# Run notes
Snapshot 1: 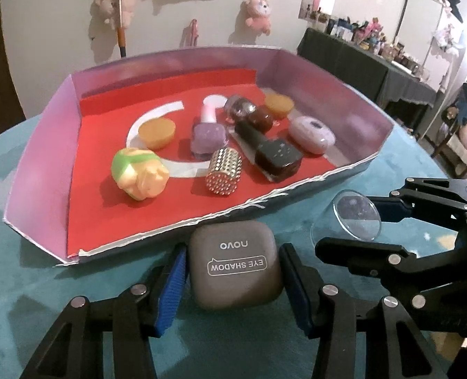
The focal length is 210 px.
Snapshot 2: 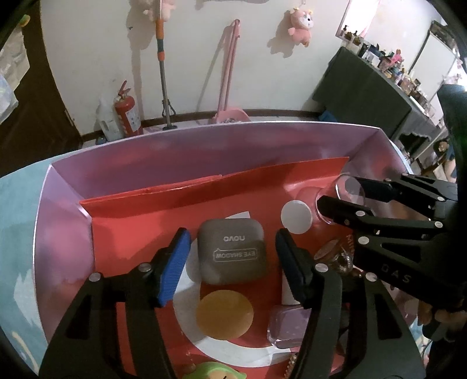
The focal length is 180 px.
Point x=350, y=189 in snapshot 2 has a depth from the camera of 13.2 cm.
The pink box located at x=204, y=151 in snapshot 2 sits 11.6 cm from the camera.
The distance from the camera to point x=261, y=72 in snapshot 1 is 30.8 cm.
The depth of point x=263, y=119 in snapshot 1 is 21.6 cm.
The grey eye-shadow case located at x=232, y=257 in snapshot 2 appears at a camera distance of 11.3 cm.
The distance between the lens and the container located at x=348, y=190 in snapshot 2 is 13.2 cm.
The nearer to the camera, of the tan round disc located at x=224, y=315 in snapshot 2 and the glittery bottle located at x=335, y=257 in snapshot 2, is the tan round disc.
